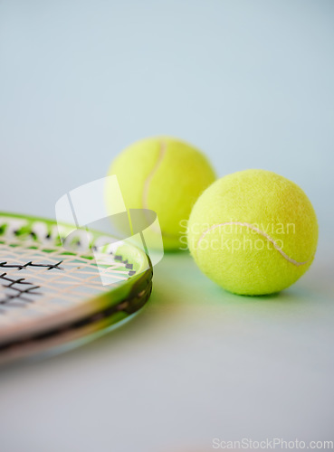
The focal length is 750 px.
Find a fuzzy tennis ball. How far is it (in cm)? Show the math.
Location: (253, 232)
Edge pixels: (188, 228), (317, 237)
Apparent size = √((317 - 188)² + (237 - 228)²) = 129 px
True size ≈ 6.7 cm
Depth = focal length × true size / apparent size = 750 × 6.7 / 129 = 39.0 cm
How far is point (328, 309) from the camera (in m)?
0.400
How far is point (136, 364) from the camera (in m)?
0.344
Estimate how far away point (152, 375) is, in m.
0.336
